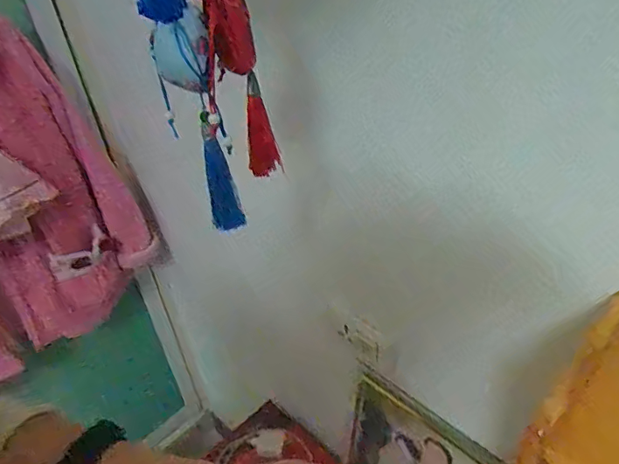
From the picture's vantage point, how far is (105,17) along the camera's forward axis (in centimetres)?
35.4

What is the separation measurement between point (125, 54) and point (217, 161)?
0.149 meters

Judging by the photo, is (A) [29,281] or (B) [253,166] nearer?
(B) [253,166]

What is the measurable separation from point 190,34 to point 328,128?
27.7 cm

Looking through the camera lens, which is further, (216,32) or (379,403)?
(379,403)

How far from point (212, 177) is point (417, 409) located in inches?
20.14

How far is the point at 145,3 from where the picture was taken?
12.19 inches

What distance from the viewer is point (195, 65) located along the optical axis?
315mm

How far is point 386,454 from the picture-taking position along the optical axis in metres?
0.752

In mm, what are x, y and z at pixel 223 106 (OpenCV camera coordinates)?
(-106, -154, 598)

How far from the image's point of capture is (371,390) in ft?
2.451

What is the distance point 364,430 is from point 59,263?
0.586 m

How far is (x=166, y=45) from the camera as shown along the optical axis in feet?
1.021

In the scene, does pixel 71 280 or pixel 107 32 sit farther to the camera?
pixel 71 280

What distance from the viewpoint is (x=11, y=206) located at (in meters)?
0.739

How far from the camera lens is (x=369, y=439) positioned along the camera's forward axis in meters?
0.756

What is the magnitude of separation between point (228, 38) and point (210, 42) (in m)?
0.012

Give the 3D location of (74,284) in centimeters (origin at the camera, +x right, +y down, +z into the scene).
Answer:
(-43.1, 9.6, 89.1)

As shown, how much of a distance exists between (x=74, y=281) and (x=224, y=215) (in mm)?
597

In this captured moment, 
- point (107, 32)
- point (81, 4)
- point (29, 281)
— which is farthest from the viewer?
point (29, 281)

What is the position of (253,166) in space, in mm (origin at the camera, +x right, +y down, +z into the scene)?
(-47, -54, 407)

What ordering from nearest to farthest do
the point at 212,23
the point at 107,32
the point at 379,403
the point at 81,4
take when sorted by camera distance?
the point at 212,23, the point at 81,4, the point at 107,32, the point at 379,403

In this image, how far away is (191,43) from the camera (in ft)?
0.980
